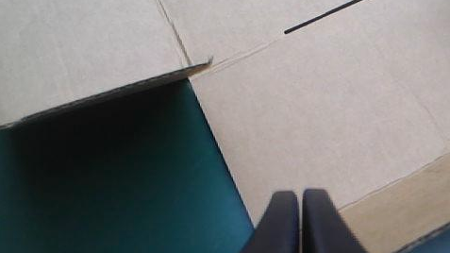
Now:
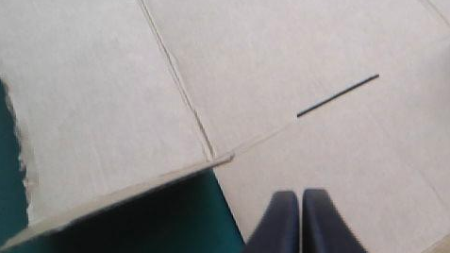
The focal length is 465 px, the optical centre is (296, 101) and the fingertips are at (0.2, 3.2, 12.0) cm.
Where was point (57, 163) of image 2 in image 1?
[17, 70]
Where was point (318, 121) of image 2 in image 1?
[307, 38]
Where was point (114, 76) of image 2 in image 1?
out of view
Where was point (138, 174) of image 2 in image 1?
[108, 83]
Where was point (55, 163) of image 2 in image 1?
[15, 70]
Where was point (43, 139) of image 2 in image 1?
[2, 44]
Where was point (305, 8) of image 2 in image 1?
out of view
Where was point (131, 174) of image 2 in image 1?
[100, 83]
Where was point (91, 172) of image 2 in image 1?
[55, 81]
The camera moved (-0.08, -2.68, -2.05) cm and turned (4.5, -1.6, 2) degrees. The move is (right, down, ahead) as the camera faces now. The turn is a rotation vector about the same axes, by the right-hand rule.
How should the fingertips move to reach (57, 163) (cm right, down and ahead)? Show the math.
Match in image 1: (17, 70)
Lens distortion: small
Corrected for the turn = (17, 70) rotated by (-4.5, 1.6, -2) degrees = (34, 116)
Disparity in y = 116 - 163 = -47 px
Pixels from centre = 116 - 101 = 15 px
Depth = (focal length × move down - pixels from centre × move ahead) / disparity = (465 × (-2.68) - 15 × (-2.05)) / (-47) = (-1246.2 - (-30.75)) / (-47) = -1215.45 / (-47) = 25.9 cm
Right of the camera ≈ -13.1 cm
Down from the camera ≈ 3.4 cm
From the fingertips = (right, down, depth) - fingertips = (-13.1, 3.4, 25.9) - (0.2, 3.2, 12.0) = (-13.3, 0.2, 13.9) cm
Between the fingers? no
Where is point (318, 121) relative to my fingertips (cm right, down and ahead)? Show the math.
Match in image 1: (307, 38)
Lens distortion: small
Corrected for the turn = (307, 38) rotated by (-4.5, 1.6, -2) degrees = (318, 74)
Disparity in y = 74 - 121 = -47 px
Pixels from centre = 74 - 101 = -27 px
Depth = (focal length × move down - pixels from centre × move ahead) / disparity = (465 × (-2.68) - (-27) × (-2.05)) / (-47) = (-1246.2 - 55.35) / (-47) = -1301.55 / (-47) = 27.7 cm
Right of the camera = (x - centre x) × depth / focal length = (318 - 296) × 27.7 / 465 = 1.3 cm
Down from the camera = (y - centre y) × depth / focal length = (121 - 101) × 27.7 / 465 = 1.2 cm
From the fingertips = (right, down, depth) - fingertips = (1.3, 1.2, 27.7) - (0.2, 3.2, 12.0) = (1.1, -2.0, 15.7) cm
Between the fingers? no
